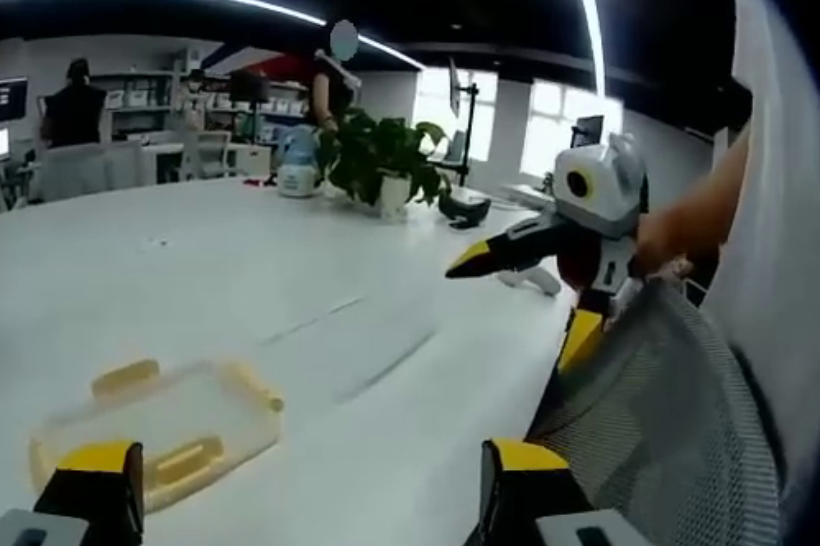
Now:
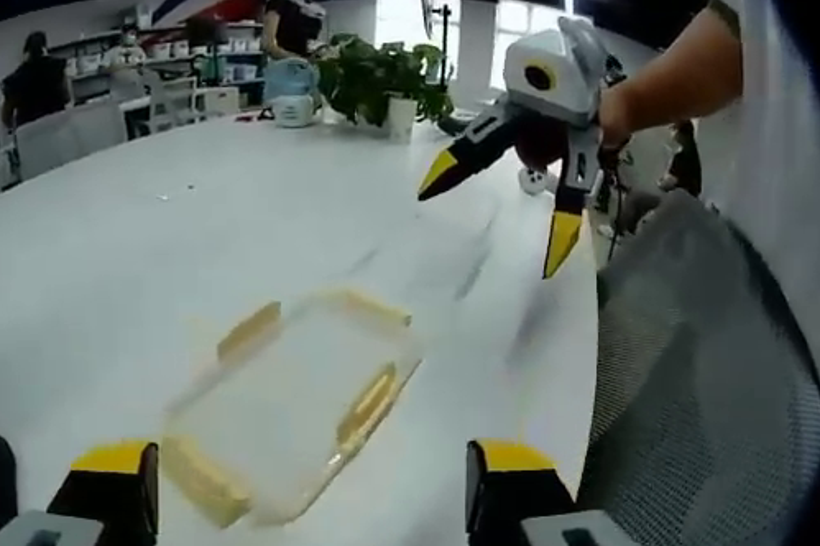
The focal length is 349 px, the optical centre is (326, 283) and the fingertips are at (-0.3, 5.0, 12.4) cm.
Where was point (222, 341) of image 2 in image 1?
[96, 381]
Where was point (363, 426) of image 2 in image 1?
[172, 485]
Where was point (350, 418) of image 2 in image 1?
[150, 473]
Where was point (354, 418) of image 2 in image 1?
[153, 474]
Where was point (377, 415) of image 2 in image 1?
[194, 479]
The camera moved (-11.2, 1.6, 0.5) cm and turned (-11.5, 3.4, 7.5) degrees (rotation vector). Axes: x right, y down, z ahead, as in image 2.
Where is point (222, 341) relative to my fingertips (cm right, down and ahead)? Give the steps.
In image 1: (96, 381)
Lens distortion: too large to triangulate
Depth ≈ 21.4 cm
Right of the camera ≈ -6.6 cm
Down from the camera ≈ 3.7 cm
Offset = (right, down, depth) - fingertips = (-6.6, 3.7, 21.4) - (-0.3, 5.0, 12.4) = (-6.3, -1.3, 9.0) cm
Between the fingers? no
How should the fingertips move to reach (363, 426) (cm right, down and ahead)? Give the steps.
In image 1: (172, 485)
Lens distortion: too large to triangulate
Depth ≈ 18.6 cm
Right of the camera ≈ 2.1 cm
Down from the camera ≈ 8.1 cm
Offset = (right, down, depth) - fingertips = (2.1, 8.1, 18.6) - (-0.3, 5.0, 12.4) = (2.4, 3.1, 6.2) cm
Between the fingers? no
